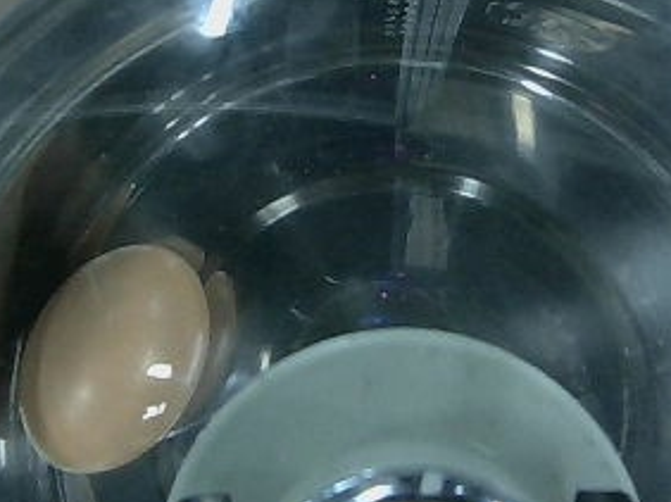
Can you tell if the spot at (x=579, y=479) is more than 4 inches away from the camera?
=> yes
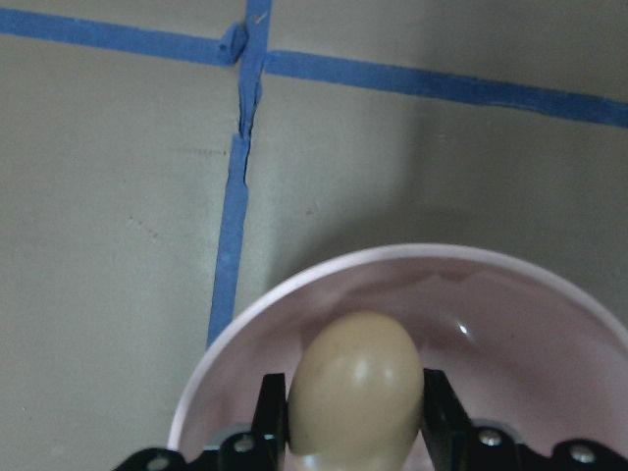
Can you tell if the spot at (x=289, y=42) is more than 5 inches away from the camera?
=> yes
